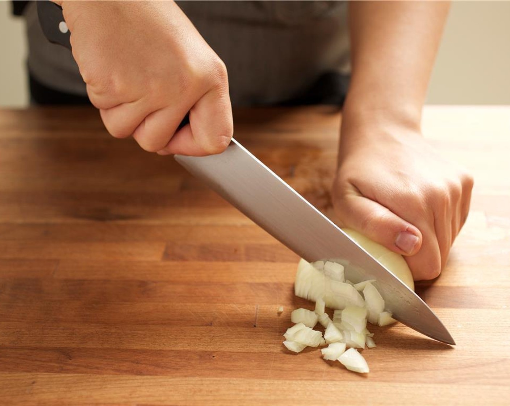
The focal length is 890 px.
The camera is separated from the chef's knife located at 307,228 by 521 millimeters.
